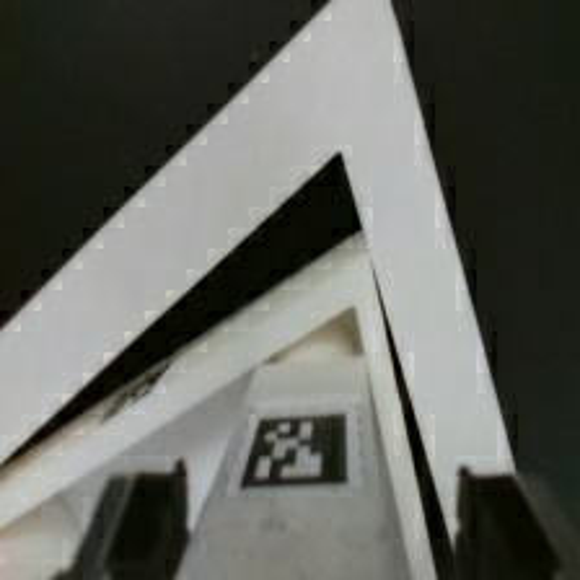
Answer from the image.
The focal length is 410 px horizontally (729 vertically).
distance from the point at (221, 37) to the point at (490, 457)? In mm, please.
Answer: about 109 millimeters
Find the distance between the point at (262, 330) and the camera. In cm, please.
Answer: about 11.6 centimeters
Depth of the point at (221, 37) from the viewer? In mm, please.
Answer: about 136 millimeters
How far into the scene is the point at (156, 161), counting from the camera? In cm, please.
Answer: about 14.2 centimeters
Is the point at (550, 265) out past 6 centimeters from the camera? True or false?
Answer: true
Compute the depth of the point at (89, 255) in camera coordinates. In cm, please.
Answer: about 12.2 centimeters
